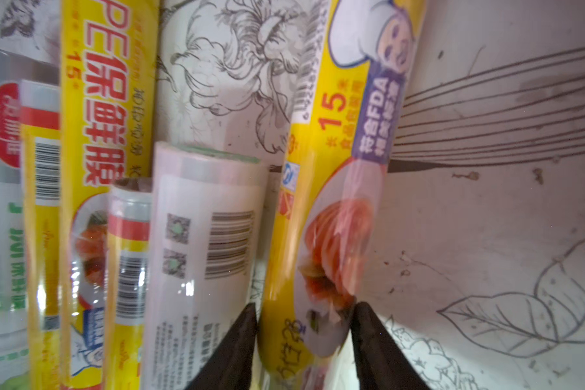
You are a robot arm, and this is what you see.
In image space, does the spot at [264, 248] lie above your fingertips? Yes.
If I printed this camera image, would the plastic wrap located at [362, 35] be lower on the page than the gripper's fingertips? No.
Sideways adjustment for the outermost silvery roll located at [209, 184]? Looks like 1.5 in left.
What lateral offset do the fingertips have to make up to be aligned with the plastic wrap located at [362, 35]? Estimate: 0.6 in right.
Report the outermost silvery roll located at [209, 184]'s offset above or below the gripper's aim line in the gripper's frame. It's 2.1 in up in the gripper's frame.
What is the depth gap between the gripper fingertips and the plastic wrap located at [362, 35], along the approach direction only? The plastic wrap located at [362, 35]: 0.5 in.
